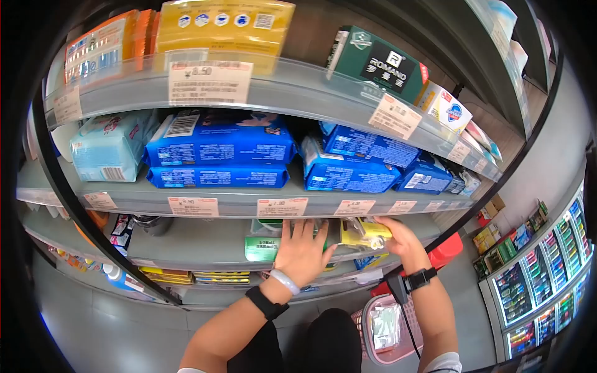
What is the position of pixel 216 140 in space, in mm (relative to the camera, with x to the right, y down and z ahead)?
(-83, -49, 153)

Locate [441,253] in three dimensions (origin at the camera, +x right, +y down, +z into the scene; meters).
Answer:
(0.573, 0.253, 0.654)

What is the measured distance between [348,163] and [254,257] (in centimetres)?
23.7

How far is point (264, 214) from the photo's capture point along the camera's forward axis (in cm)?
21.1

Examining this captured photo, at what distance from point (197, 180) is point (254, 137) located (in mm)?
76

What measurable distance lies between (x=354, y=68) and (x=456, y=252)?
3.111 ft

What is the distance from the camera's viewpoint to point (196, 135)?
146mm

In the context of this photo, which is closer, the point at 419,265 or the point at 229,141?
the point at 229,141

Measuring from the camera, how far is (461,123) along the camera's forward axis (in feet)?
0.678

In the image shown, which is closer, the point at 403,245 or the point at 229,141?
the point at 229,141

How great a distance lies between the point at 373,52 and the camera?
0.125 meters

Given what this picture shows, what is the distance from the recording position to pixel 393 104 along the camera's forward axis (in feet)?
0.444

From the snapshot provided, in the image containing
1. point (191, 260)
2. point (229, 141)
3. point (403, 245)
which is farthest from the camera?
point (403, 245)

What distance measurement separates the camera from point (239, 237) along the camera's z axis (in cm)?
33.9

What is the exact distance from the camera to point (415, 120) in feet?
0.495

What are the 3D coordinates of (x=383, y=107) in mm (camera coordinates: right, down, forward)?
(61, -72, 136)

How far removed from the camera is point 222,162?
171 millimetres

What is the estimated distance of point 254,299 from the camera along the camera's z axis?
266 millimetres

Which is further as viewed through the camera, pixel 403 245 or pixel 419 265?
pixel 403 245

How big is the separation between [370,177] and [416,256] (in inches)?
8.88

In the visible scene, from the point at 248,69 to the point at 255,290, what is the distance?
0.307 metres

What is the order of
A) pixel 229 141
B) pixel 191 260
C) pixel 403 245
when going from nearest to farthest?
pixel 229 141
pixel 191 260
pixel 403 245

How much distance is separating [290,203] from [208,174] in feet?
0.306
